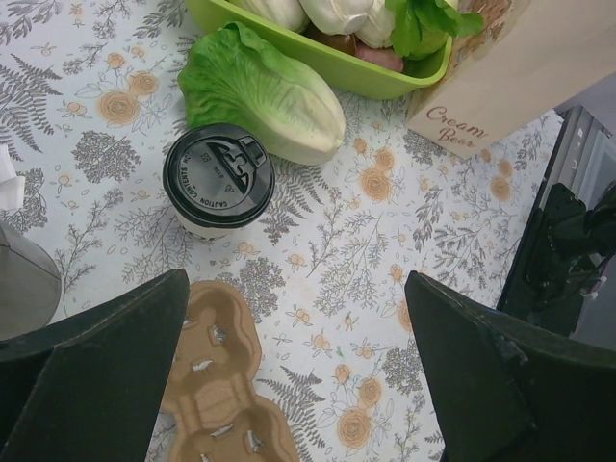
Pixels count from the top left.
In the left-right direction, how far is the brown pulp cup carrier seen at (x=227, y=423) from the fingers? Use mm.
62 mm to the left
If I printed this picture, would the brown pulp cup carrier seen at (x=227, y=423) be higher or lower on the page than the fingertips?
lower
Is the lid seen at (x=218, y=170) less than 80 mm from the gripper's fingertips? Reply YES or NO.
NO
